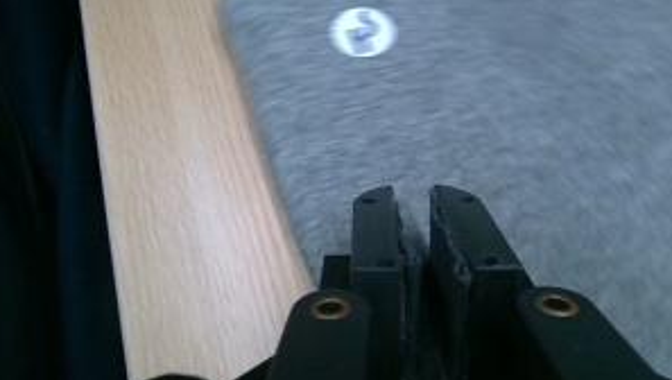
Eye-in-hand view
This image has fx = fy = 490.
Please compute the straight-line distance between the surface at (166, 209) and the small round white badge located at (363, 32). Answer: 0.102 m
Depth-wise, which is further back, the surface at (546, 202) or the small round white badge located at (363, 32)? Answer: The small round white badge located at (363, 32)
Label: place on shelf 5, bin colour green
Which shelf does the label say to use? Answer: The label says to use shelf 5.
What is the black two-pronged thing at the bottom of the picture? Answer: It looks like a gripper with two black fingers.
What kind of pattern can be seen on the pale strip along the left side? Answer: Fine wood grain lines
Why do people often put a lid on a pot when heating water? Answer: A lid traps heat, so the water boils sooner.
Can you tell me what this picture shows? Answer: A black gripper points over a fuzzy grey surface with a small round white item on it, next to a light wooden edge and something dark at the left.
